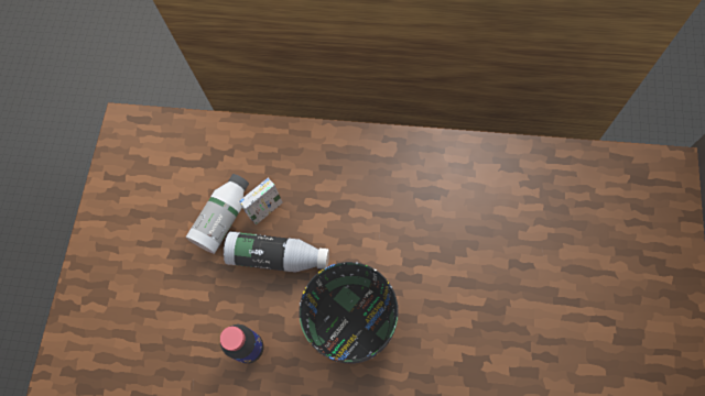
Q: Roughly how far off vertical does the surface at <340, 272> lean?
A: 4 degrees
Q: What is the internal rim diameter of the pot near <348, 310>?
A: 128 mm
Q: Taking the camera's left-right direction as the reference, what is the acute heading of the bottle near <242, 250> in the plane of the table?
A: 8 degrees
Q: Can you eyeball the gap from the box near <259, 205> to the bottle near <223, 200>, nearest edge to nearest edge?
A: 12 mm
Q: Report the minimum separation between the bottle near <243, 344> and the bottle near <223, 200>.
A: 125 mm
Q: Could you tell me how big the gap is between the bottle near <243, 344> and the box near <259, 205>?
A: 164 mm
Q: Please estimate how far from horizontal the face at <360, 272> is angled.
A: 86 degrees
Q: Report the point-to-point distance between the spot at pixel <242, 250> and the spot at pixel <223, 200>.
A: 85 mm
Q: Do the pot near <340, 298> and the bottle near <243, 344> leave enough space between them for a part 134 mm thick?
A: Nope
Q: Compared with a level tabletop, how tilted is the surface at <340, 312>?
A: 0 degrees
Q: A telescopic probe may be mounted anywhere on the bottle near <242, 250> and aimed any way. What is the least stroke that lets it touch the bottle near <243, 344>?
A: 91 mm
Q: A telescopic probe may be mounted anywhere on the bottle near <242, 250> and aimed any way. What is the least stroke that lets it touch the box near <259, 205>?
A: 22 mm
